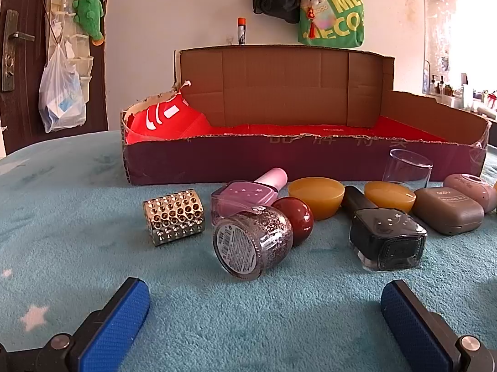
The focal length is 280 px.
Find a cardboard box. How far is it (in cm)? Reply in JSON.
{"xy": [310, 111], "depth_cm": 45.2}
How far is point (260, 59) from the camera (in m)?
0.41
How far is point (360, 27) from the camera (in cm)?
107.1
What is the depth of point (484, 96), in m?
1.24
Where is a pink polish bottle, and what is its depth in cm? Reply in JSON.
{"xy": [239, 196], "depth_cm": 16.4}
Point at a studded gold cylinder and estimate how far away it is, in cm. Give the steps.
Location: (173, 216)
Endpoints: (168, 194), (181, 237)
Apparent size = sqrt((181 - 168)**2 + (237 - 194)**2) = 45 px
Real size ~ 2.4 cm
Depth = focal length * real size / apparent size = 280 * 2.4 / 45 = 14.9 cm
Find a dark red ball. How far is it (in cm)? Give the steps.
Location: (297, 212)
Endpoints: (285, 197), (307, 237)
Apparent size = sqrt((307 - 285)**2 + (237 - 197)**2) = 46 px
Real size ~ 2.5 cm
Depth = focal length * real size / apparent size = 280 * 2.5 / 46 = 15.2 cm
